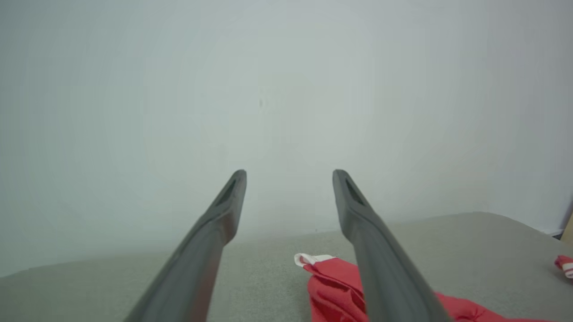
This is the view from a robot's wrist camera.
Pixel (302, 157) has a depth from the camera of 513 millimetres.
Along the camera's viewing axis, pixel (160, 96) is 415 millimetres out.
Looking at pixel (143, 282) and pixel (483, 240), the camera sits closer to pixel (143, 282).
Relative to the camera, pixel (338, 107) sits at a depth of 510 millimetres.
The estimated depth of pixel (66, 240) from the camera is 421 millimetres.
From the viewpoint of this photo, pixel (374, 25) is 490 millimetres away.
